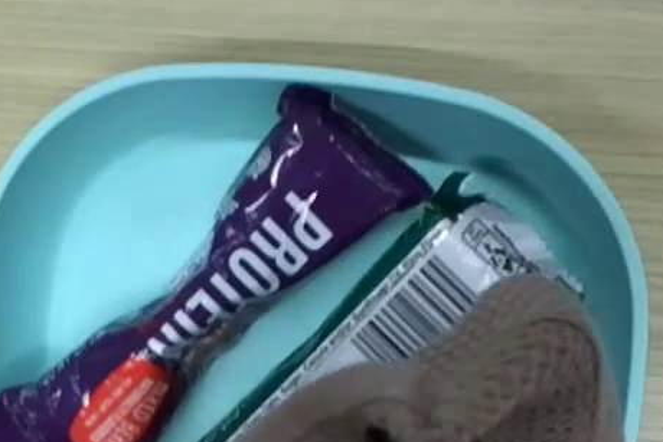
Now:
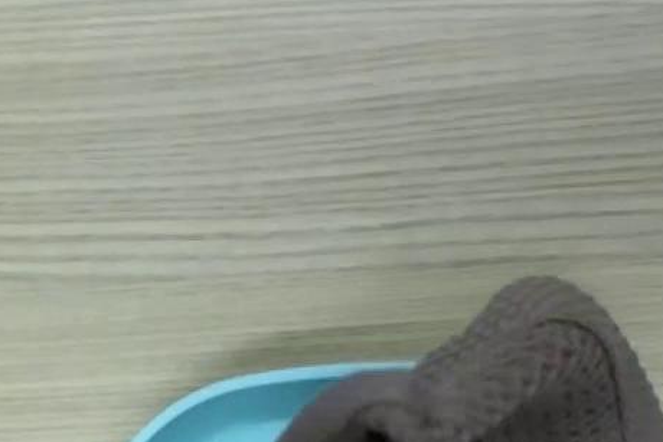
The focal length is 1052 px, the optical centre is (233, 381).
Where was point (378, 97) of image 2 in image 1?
out of view
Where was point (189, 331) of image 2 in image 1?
[124, 26]
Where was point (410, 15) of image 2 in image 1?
out of view
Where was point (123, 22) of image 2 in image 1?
out of view
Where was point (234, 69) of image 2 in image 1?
out of view
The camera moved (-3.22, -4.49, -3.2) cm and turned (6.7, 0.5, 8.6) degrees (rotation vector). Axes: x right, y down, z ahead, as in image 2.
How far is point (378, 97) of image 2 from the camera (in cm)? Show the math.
Same point in image 1: out of view, so can't triangulate
Estimated depth ≈ 33.1 cm
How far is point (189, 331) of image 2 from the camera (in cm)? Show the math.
Same point in image 1: (124, 26)
Lens distortion: small
Without the rotation = (124, 26) rotated by (-6.7, -0.5, -8.6) degrees = (77, 178)
Disparity in y = 178 - 331 = -153 px
Pixels from centre = 178 - 381 = -203 px
Depth = (focal length × move down - pixels from centre × move ahead) / disparity = (1052 × (-4.49) - (-203) × (-3.2)) / (-153) = (-4723.48 - 649.6) / (-153) = -5373.08 / (-153) = 35.1 cm
